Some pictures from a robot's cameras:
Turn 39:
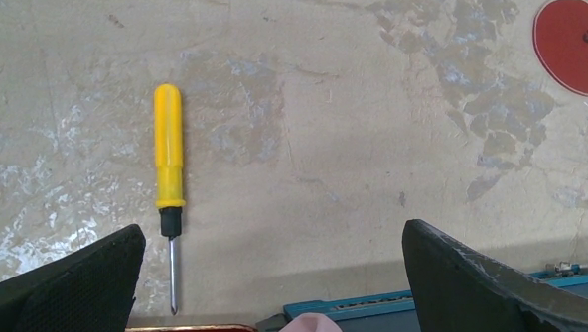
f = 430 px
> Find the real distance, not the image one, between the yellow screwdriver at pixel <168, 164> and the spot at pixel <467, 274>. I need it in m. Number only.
0.216
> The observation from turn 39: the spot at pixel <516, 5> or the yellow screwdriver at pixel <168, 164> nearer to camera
yellow screwdriver at pixel <168, 164>
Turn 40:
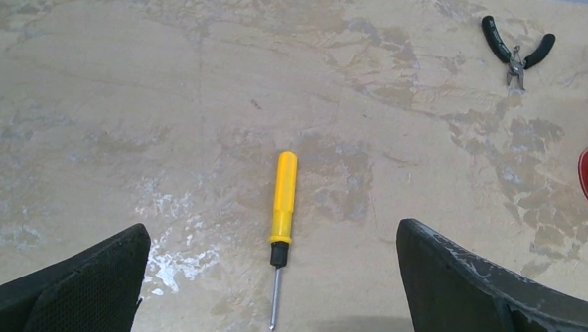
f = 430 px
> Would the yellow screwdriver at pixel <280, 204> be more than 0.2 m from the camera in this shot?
Yes.
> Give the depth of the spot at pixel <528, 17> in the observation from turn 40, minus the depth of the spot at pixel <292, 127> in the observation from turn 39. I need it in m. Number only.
0.186
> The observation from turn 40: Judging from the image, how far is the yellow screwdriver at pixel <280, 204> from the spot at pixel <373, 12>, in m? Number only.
0.248
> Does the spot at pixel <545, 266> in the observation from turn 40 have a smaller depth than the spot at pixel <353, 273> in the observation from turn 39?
No.
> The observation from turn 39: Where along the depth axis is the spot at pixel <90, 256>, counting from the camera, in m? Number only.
0.111
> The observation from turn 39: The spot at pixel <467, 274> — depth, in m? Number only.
0.094
